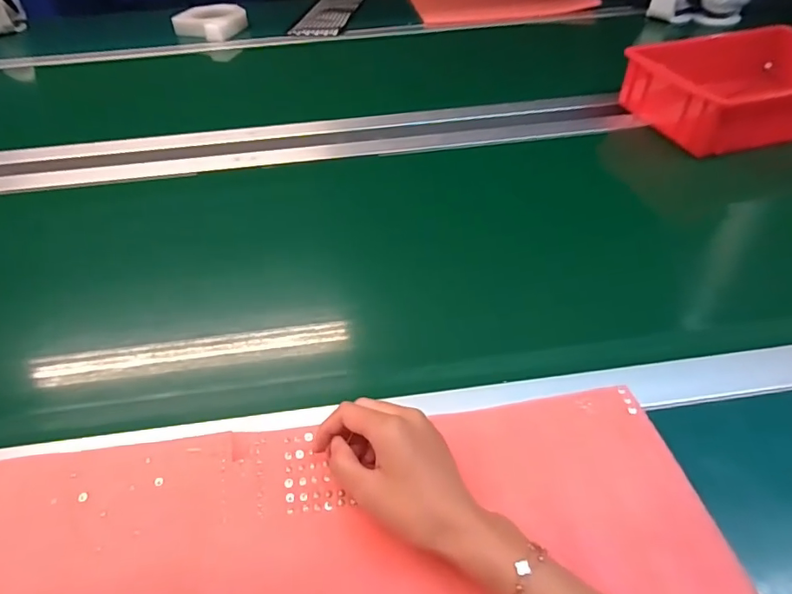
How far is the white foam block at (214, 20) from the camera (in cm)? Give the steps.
Edge pixels: (173, 28), (247, 19)
Actual size: about 17.9 cm
Apparent size = sqrt((247 - 173)^2 + (28 - 19)^2) = 75 px
Focal length: about 490 px
Depth = focal length * actual size / apparent size = 490 * 17.9 / 75 = 116.9 cm
